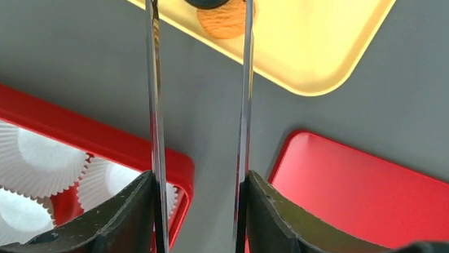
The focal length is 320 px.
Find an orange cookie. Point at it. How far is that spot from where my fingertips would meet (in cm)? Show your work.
Where the fingertips would meet: at (199, 176), depth ~ 14.9 cm
Orange cookie: at (222, 22), depth ~ 23.4 cm
Forward = object depth - fingertip depth = 23.4 - 14.9 = 8.5 cm
Right of the fingertips ~ 1.5 cm
Down from the fingertips ~ -10.2 cm
Straight-line distance = sqrt(forward**2 + right**2 + down**2) = sqrt(8.5**2 + 1.5**2 + (-10.2)**2) = 13.4 cm
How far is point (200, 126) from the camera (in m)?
0.260
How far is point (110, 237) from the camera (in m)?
0.075
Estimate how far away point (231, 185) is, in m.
0.271
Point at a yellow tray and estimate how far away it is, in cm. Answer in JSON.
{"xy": [323, 8], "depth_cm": 24.0}
